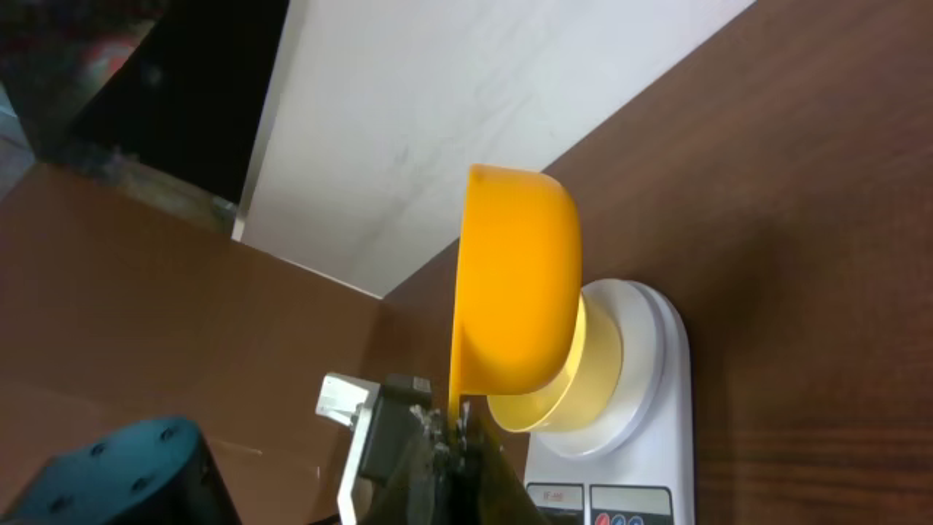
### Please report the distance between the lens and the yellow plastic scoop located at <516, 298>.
I'd say 0.103 m.

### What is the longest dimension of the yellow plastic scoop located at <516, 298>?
Around 0.054 m long.

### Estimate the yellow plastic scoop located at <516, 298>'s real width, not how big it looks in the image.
It's about 0.028 m across.

